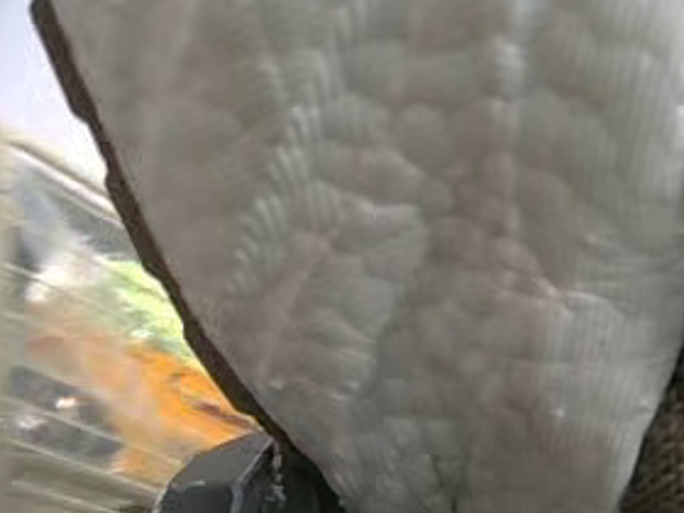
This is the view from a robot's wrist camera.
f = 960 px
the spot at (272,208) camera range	6.6cm.
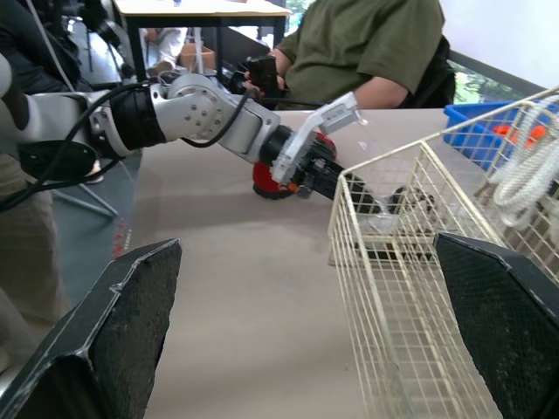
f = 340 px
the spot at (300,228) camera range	38.8cm.
